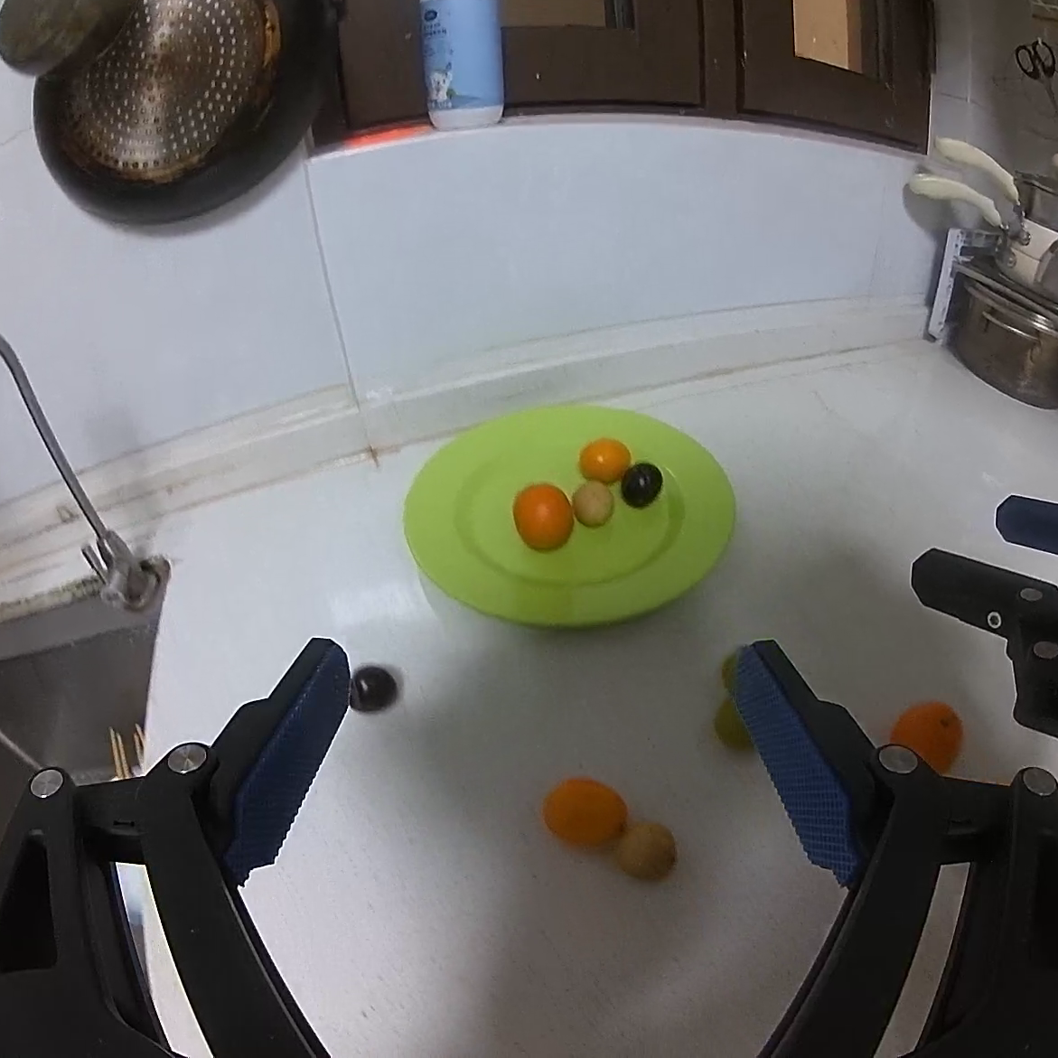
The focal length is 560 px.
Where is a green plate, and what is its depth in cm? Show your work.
Location: (459, 481)
Opposite edges: (402, 516), (735, 516)
Apparent span = 735 - 402 = 333 px
Real span ≈ 21.8 cm
Depth = focal length · real span / apparent span = 560 · 21.8 / 333 = 36.7 cm
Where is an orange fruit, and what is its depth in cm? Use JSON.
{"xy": [585, 810], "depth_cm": 20.1}
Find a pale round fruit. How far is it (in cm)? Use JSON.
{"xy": [592, 505], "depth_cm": 35.4}
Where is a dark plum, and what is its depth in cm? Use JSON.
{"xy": [641, 485], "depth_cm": 36.5}
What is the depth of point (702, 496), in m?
0.366
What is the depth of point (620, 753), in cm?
24.6
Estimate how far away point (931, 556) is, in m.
0.140
